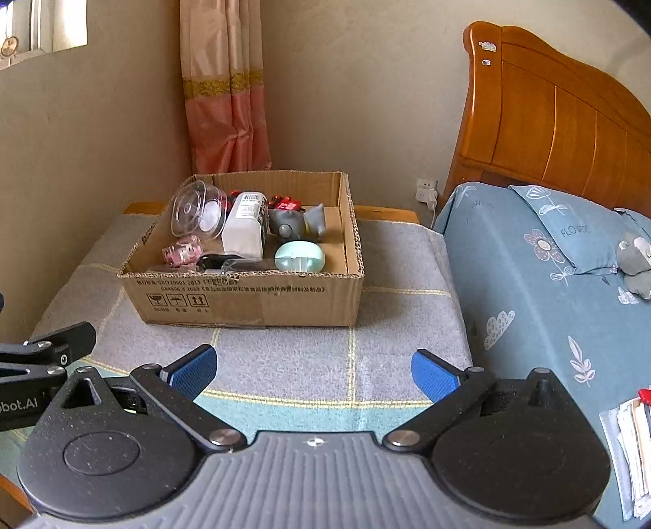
1. Checking: how far is the surface at (x=198, y=399) from my camera right now?
0.258 meters
2. Find the depth of the surface at (x=409, y=324).
0.335 meters
3. Which lies at a shorter distance from the camera: the surface at (x=379, y=499) or the surface at (x=181, y=325)?
the surface at (x=379, y=499)
